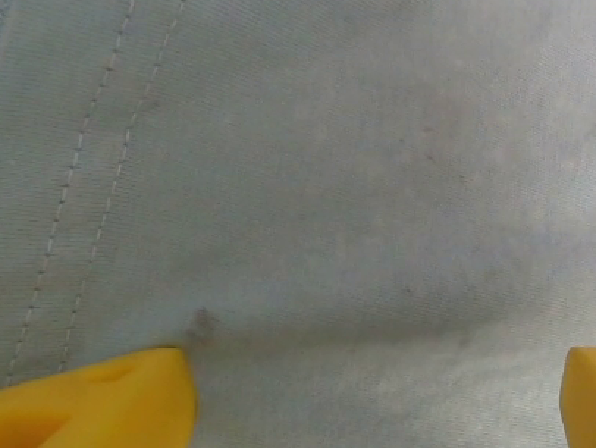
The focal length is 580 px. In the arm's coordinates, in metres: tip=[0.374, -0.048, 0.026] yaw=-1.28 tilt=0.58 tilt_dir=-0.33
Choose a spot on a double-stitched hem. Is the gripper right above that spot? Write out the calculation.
Double-stitched hem: pixel (65, 149)
Where the gripper would land: (350, 359)
Gap right in the picture ≈ -0.046 m
Gap up in the picture ≈ 0.038 m
Picture right, in the arm's axes = (cos(yaw), sin(yaw)) = (cos(-1.28), sin(-1.28)) = (0.287, -0.958)
Picture up, in the arm's axes = (-sin(yaw), cos(yaw)) = (0.958, 0.287)
Move = gap right * picture right + gap up * picture up = -0.046 * (0.287, -0.958) + 0.038 * (0.958, 0.287) = (0.023, 0.055) m
Goal = tip + move = (0.374, -0.048) + (0.023, 0.055) = (0.397, 0.007) m
Distance to move = sqrt(0.023^2 + 0.055^2) = 0.060 m
Lined up (within 0.02 m)? 0.060 >= 0.02, so no
